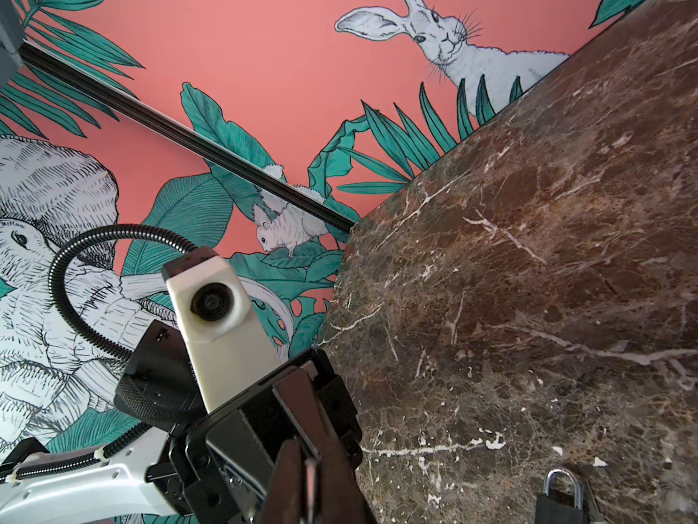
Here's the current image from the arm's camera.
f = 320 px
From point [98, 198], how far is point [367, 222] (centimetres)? 67.7 cm
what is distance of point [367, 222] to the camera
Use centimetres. 86.3 cm
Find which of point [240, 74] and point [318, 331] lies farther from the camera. Point [318, 331]
